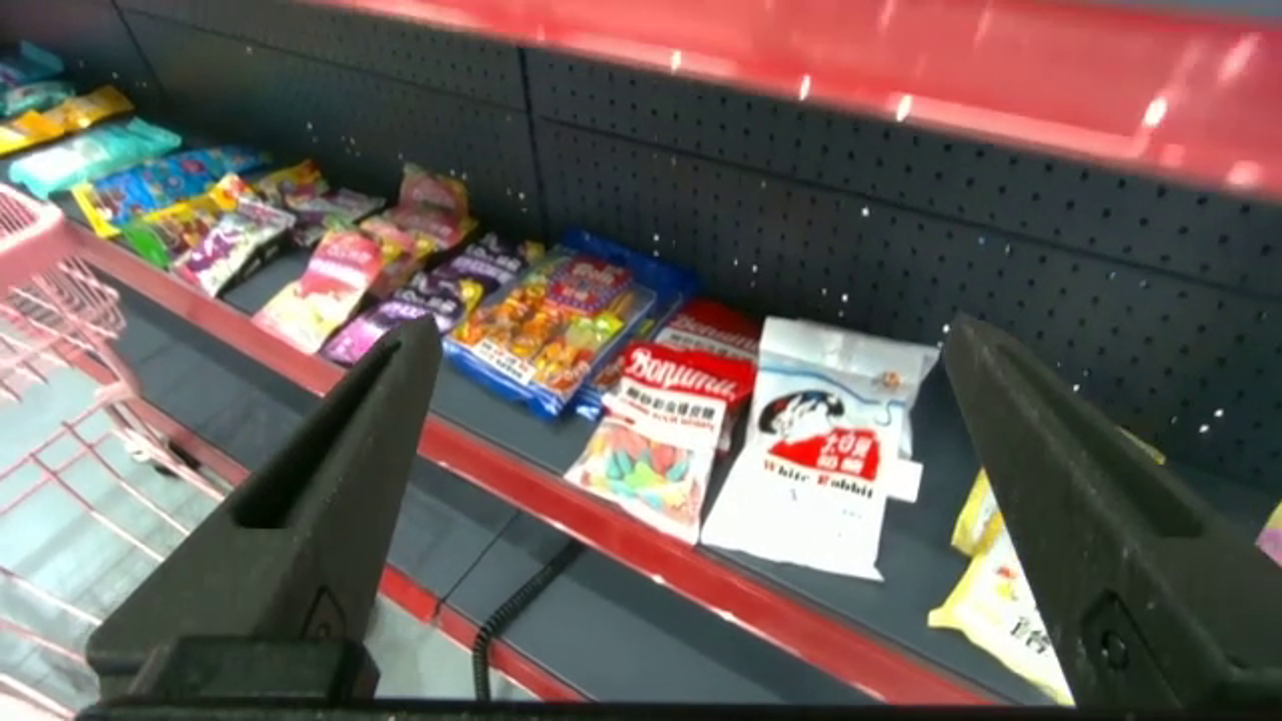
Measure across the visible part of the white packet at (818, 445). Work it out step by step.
Real size ≈ 14.3 cm
Opposite edges: (747, 430), (917, 468)
Size in the image = √((917 − 747)² + (468 − 430)²) = 174 px
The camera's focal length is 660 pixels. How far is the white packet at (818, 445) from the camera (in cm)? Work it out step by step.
Depth = focal length × real size / size in the image = 660 × 14.3 / 174 = 54.2 cm
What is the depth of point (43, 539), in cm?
115.6
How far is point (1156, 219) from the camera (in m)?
0.490
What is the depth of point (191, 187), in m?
0.944
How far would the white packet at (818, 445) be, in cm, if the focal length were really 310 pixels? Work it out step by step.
Depth = focal length × real size / size in the image = 310 × 14.3 / 174 = 25.5 cm
